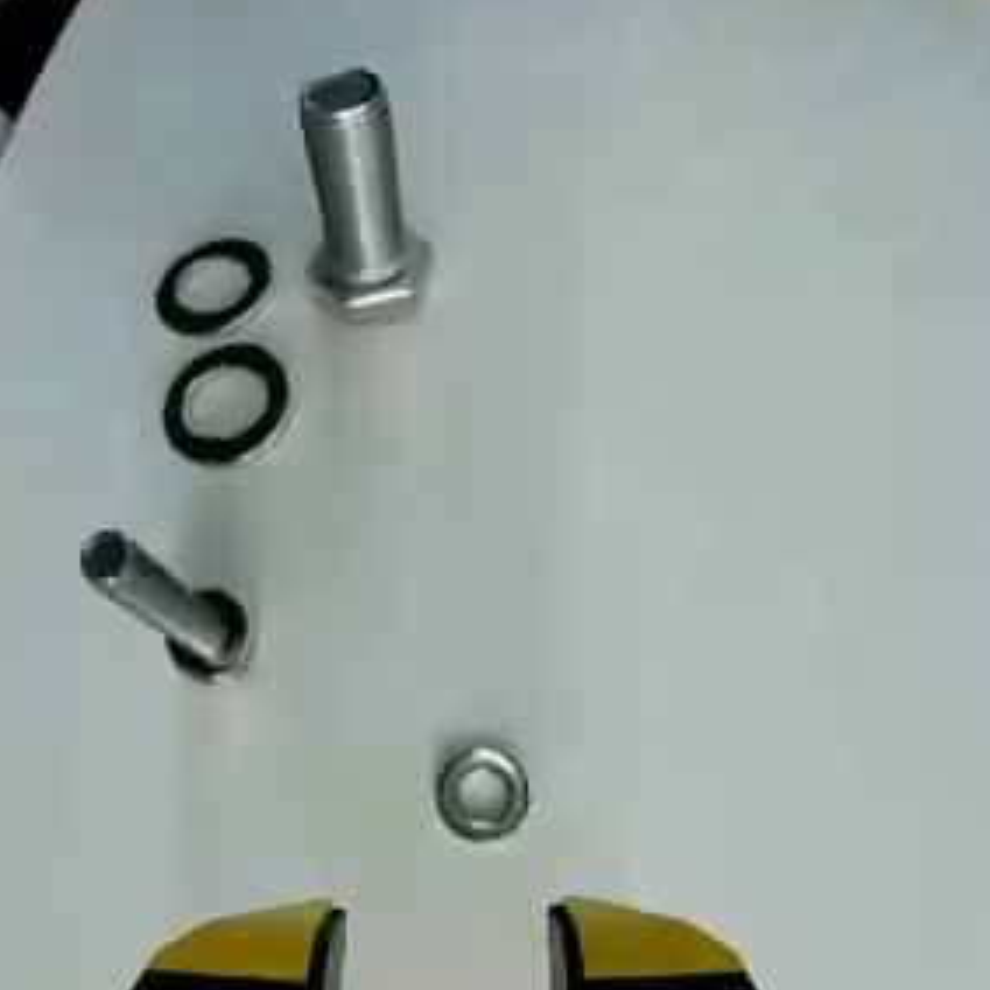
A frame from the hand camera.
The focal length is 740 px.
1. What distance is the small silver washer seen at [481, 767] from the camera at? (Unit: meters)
0.15 meters
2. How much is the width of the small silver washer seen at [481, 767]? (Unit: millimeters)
18 millimeters
